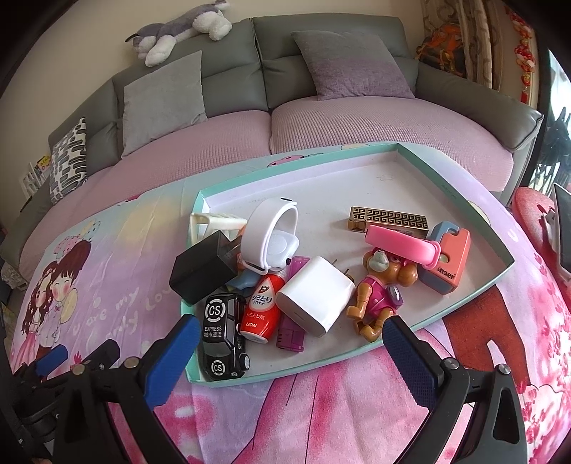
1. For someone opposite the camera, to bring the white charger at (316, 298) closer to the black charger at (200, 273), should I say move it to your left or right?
right
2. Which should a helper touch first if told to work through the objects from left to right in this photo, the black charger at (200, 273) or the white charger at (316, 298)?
the black charger
